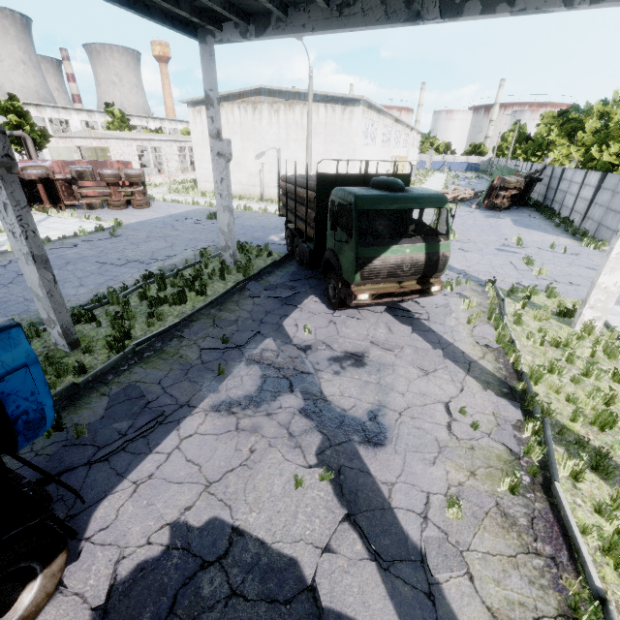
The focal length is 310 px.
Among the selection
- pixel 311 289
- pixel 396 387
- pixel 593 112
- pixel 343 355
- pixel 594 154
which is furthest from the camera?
pixel 593 112

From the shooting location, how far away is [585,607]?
345 centimetres

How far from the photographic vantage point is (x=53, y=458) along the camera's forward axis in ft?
16.7

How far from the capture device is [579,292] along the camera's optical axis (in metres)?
12.1

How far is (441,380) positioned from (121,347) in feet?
25.1

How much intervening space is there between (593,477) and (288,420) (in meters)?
5.22

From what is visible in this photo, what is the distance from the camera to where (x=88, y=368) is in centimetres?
720

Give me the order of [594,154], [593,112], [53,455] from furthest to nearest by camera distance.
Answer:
1. [593,112]
2. [594,154]
3. [53,455]

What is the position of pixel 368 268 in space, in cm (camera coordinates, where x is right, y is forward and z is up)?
(152, 802, 106)

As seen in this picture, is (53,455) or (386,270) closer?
(53,455)

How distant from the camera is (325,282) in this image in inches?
480

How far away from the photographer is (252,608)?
3551 mm

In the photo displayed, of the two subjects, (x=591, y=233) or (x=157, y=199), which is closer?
(x=591, y=233)

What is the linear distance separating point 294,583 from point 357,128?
88.8ft

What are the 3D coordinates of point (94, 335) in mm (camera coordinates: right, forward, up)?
(-5856, 8422, -697)

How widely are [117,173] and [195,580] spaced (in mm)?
26371

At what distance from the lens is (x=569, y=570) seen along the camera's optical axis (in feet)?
13.0

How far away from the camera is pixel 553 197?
28.7 metres

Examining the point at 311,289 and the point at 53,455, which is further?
the point at 311,289

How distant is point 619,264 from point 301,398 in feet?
30.5

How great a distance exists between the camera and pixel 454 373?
24.3 ft

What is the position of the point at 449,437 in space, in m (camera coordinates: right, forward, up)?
(2.58, 5.76, -2.37)

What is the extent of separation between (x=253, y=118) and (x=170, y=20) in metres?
19.4
